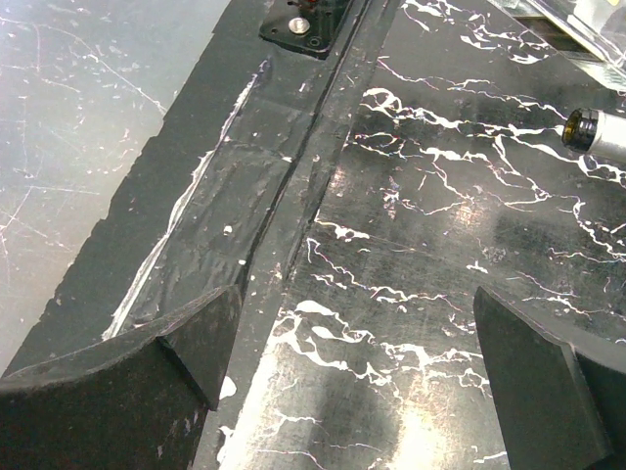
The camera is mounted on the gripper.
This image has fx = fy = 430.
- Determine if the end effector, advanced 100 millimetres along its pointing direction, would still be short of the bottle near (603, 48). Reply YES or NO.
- YES
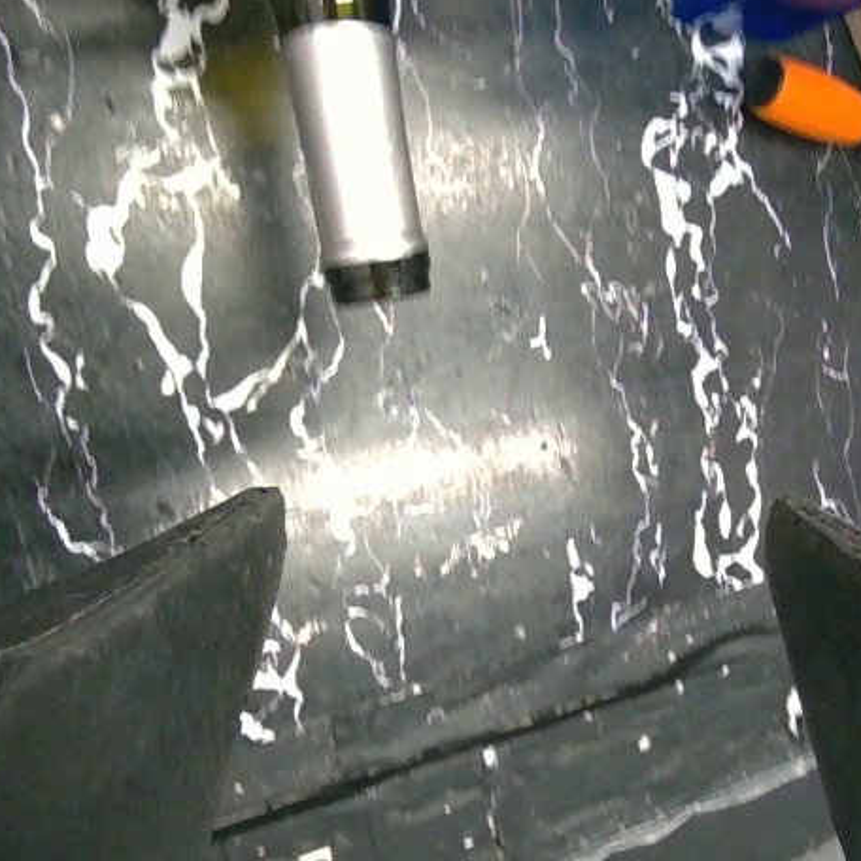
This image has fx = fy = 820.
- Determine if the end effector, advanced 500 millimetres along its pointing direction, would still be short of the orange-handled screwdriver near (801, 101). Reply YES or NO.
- NO
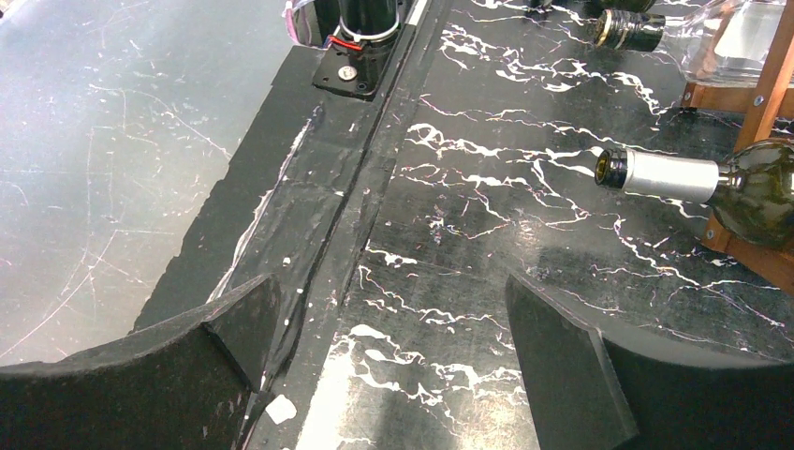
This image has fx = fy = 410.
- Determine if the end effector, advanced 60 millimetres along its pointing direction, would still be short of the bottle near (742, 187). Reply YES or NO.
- YES
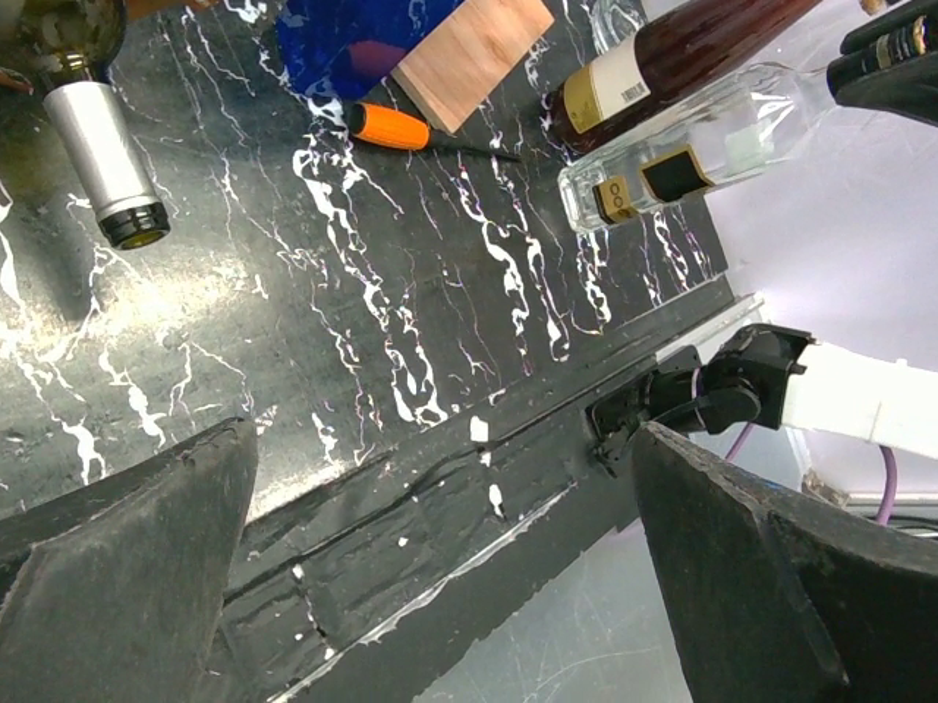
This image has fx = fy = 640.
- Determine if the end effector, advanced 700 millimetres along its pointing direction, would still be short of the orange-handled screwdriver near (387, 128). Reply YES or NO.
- NO
